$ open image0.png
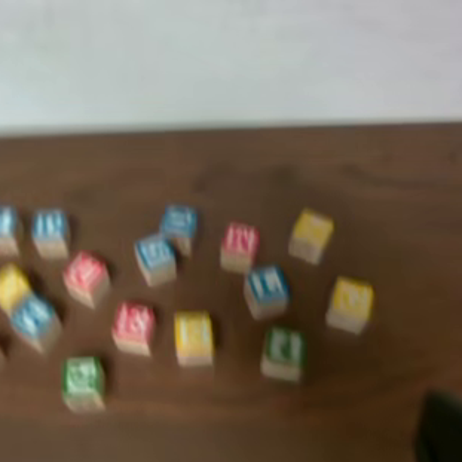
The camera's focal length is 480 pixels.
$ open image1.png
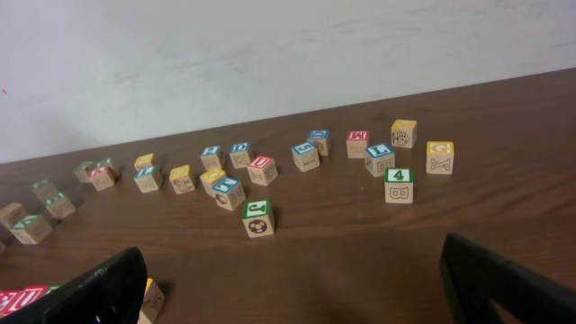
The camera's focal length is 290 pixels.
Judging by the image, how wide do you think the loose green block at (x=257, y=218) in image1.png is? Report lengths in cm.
3.4cm

